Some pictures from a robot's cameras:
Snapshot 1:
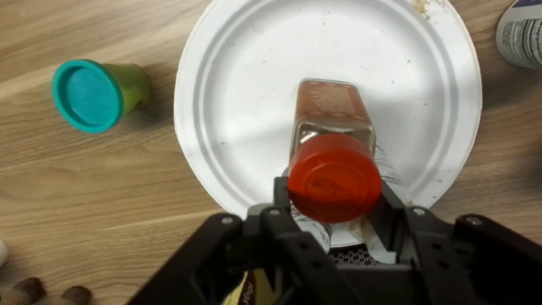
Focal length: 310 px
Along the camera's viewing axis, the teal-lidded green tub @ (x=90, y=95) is 219 mm out.
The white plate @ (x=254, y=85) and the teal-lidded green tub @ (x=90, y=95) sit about 117 mm from each other.
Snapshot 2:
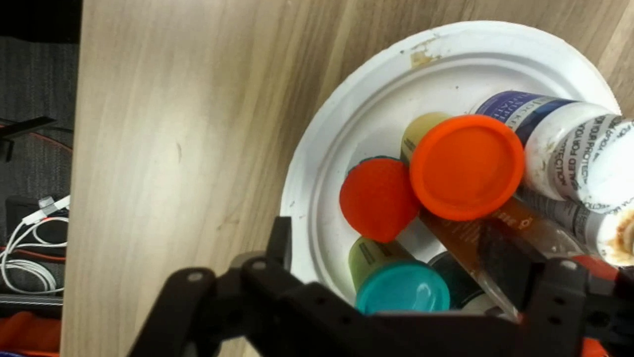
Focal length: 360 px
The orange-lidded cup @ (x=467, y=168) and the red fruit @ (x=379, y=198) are 47 mm apart.
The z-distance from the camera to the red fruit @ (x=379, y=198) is 193 mm.
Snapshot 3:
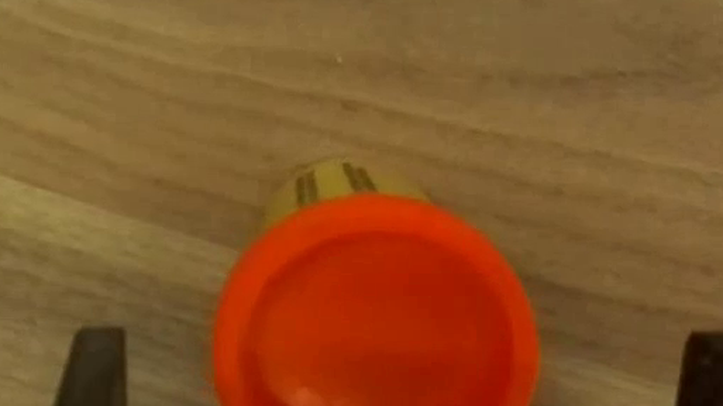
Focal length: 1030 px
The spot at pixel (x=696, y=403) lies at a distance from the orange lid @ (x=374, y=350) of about 48 mm.
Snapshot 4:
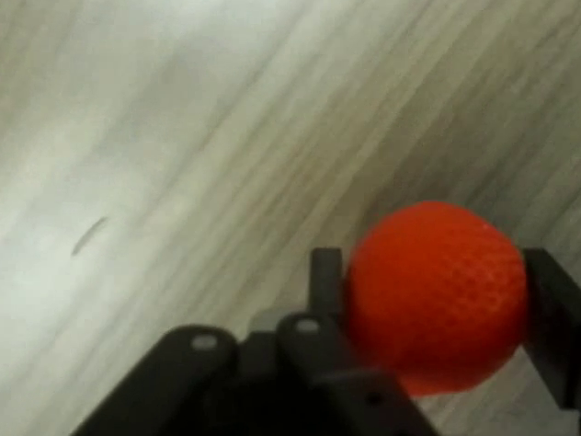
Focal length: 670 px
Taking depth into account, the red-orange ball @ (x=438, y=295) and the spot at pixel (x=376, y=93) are 61 mm apart.
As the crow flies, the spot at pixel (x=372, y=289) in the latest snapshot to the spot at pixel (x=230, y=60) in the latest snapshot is 74 mm.
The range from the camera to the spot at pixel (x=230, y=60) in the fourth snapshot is 179 mm.
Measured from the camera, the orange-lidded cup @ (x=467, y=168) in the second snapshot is 169 mm away.
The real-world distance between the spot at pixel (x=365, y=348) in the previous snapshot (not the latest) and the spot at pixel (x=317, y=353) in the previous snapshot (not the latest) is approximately 8 mm.
